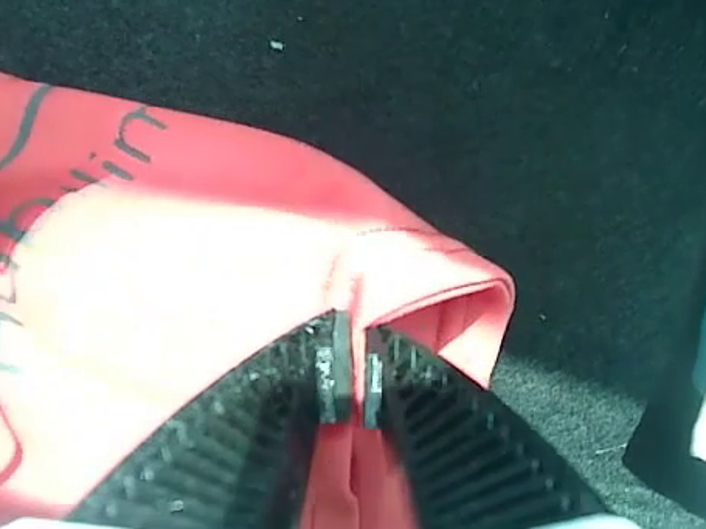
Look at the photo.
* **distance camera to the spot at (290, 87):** 213 millimetres
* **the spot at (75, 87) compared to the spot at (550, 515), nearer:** the spot at (550, 515)
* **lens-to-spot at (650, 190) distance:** 218 millimetres
